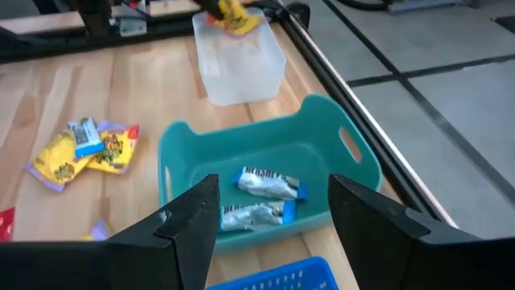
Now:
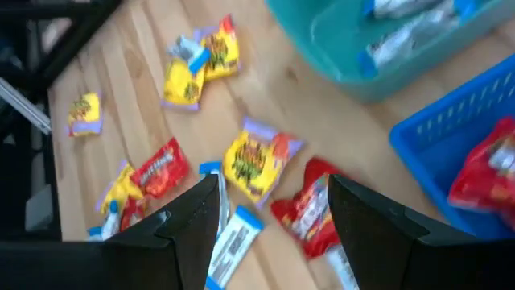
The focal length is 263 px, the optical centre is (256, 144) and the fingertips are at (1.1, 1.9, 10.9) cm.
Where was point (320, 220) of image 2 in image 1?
out of view
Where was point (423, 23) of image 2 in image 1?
[261, 210]
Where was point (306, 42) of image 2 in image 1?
[183, 182]
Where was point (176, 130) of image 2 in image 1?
[22, 202]
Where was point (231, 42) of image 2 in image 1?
[128, 147]
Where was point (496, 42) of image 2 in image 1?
[300, 244]
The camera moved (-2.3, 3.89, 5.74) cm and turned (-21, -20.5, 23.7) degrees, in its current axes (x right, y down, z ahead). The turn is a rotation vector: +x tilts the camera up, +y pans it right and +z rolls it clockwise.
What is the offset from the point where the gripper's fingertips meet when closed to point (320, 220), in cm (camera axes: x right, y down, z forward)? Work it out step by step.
Same point in image 1: out of view, so can't triangulate
Depth by eye ≈ 21.5 cm
Right of the camera = (x - centre x) * depth / focal length = (320 - 256) * 21.5 / 263 = 5.2 cm
Down from the camera = (y - centre y) * depth / focal length = (220 - 144) * 21.5 / 263 = 6.2 cm
Offset = (right, down, depth) - fingertips = (5.2, 6.2, 21.5) - (1.1, 1.9, 10.9) = (4.1, 4.3, 10.6) cm
Between the fingers? no
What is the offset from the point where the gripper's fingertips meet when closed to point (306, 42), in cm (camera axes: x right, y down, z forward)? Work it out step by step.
Same point in image 1: (183, 182)
Lens distortion: small
With the camera's turn undone = (183, 182) rotated by (21, 20.5, -23.7) degrees = (278, 93)
Parallax in y = 93 - 42 = 51 px
Pixels from centre = 93 - 144 = -51 px
Depth = (focal length * move down - pixels from centre * move ahead) / parallax = (263 * 3.89 - (-51) * 5.74) / 51 = (1023.07 - (-292.74)) / 51 = 1315.81 / 51 = 25.8 cm
Right of the camera = (x - centre x) * depth / focal length = (306 - 256) * 25.8 / 263 = 4.9 cm
Down from the camera = (y - centre y) * depth / focal length = (42 - 144) * 25.8 / 263 = -10.0 cm
Offset = (right, down, depth) - fingertips = (4.9, -10.0, 25.8) - (1.1, 1.9, 10.9) = (3.8, -11.9, 14.9) cm
Between the fingers? no
